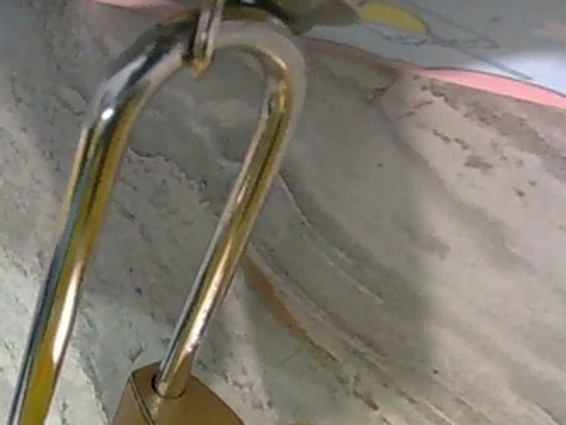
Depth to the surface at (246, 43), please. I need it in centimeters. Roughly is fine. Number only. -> 6
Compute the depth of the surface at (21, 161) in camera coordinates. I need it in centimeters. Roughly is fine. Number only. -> 11
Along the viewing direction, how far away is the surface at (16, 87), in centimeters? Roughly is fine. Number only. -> 11
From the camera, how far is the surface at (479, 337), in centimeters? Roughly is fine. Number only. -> 9
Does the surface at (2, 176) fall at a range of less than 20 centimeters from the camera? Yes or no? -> yes
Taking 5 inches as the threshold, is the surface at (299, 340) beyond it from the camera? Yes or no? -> no
